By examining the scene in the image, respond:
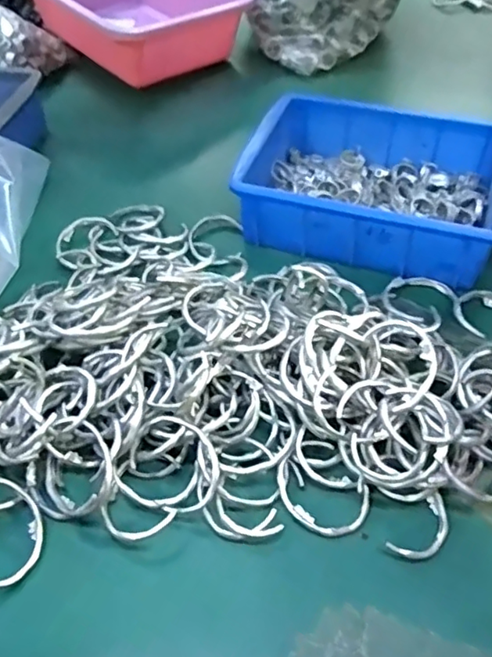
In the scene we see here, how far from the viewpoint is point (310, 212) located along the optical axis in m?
0.508

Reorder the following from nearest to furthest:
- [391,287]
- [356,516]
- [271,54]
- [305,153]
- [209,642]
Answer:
[209,642], [356,516], [391,287], [305,153], [271,54]

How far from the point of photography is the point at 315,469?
0.399 meters

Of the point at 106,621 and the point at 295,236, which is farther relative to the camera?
the point at 295,236

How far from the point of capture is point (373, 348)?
421 millimetres

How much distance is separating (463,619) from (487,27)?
873 millimetres

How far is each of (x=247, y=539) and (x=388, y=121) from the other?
427 millimetres

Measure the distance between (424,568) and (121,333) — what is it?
10.45 inches

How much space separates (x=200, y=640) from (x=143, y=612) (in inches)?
1.58

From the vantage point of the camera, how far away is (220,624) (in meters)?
0.340

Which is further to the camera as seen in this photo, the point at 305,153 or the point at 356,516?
the point at 305,153

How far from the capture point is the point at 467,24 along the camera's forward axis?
2.941ft

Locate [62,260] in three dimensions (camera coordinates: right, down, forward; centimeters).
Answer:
(-17.4, -6.5, 54.4)

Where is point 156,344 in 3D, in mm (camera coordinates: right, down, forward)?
(-70, 12, 443)

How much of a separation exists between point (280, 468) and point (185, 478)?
6.6 centimetres

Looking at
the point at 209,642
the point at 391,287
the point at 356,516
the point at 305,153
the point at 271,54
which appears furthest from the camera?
the point at 271,54

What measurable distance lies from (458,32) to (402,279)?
1.985ft

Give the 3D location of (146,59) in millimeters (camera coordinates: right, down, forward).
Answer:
(-122, -330, 708)

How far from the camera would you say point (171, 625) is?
344 millimetres

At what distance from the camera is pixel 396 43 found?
0.933 m

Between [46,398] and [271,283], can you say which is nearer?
[46,398]

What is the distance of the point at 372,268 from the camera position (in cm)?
52.7

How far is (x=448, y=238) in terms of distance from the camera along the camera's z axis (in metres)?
0.485
